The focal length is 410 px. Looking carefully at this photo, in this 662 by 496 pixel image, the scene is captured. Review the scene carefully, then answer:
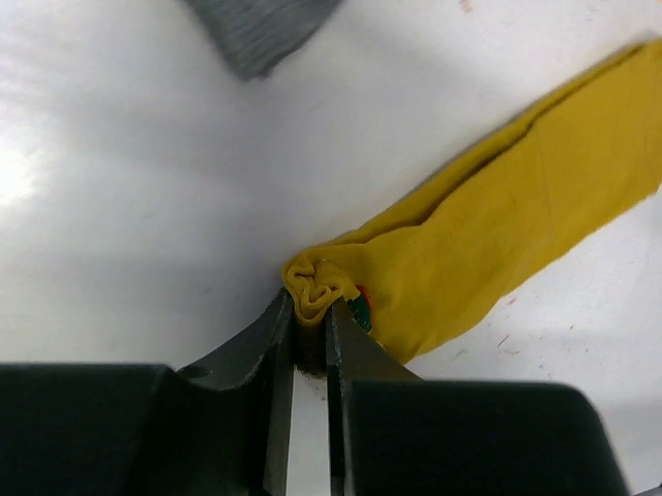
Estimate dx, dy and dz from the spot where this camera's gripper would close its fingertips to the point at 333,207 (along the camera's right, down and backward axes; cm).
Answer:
(0.7, -3.4, 0.1)

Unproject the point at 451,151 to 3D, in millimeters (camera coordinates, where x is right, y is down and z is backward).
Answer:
(48, -39, -159)

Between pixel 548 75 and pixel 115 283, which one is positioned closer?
pixel 115 283

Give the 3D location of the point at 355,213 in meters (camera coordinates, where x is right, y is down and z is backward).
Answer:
(0.010, -0.014, -0.153)

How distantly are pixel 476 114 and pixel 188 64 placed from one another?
0.351 feet

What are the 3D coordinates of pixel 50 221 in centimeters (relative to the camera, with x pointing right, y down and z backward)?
(-7.8, -0.8, -11.2)

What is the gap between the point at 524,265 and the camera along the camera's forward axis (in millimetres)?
195

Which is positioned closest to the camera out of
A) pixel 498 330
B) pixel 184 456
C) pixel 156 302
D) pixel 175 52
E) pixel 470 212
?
pixel 184 456

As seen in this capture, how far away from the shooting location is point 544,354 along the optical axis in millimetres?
260

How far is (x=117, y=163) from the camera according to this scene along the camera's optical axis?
113 mm

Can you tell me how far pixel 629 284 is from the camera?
0.268m

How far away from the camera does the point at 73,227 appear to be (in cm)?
11.5

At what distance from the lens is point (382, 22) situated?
127 mm

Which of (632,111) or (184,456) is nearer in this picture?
(184,456)

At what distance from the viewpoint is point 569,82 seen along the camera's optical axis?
17.0 cm

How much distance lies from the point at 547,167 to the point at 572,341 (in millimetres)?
154

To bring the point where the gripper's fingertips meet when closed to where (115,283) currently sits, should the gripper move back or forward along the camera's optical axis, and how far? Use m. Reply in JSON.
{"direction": "back", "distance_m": 0.023}

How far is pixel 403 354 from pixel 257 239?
88 millimetres

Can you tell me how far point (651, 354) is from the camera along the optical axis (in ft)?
1.104

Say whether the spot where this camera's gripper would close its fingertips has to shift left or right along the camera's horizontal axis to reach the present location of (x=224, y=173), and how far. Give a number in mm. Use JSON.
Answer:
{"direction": "left", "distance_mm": 27}

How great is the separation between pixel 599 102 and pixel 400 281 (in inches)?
4.57

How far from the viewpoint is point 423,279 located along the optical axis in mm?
167

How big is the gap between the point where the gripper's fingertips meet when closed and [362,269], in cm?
2.2

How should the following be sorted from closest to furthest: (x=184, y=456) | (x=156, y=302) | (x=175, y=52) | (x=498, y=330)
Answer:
(x=184, y=456), (x=175, y=52), (x=156, y=302), (x=498, y=330)

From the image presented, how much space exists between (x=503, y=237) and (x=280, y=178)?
101 mm

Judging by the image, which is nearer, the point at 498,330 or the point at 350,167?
the point at 350,167

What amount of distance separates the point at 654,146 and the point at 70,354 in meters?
0.257
